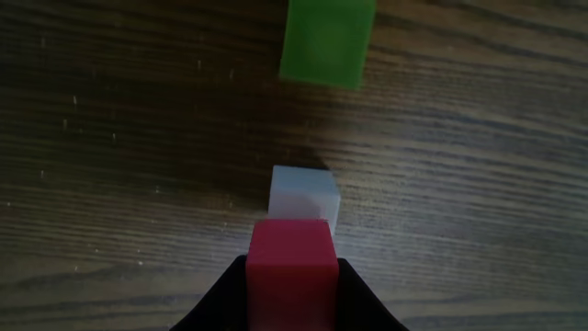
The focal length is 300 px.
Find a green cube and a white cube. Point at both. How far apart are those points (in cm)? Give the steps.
Green cube: at (328, 41), depth ≈ 9.1 cm
White cube: at (305, 195), depth ≈ 11.2 cm
Offset across the image ≈ 4.9 cm
Depth offset = 11.2 − 9.1 = 2.1 cm
Distance = √(offset across the image² + depth offset²) = √(4.9² + 2.1²) = 5.3 cm
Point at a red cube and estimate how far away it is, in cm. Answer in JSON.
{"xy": [293, 265], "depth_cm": 7.9}
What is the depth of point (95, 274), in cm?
14.8
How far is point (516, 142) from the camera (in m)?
0.128
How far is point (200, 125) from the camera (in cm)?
12.4
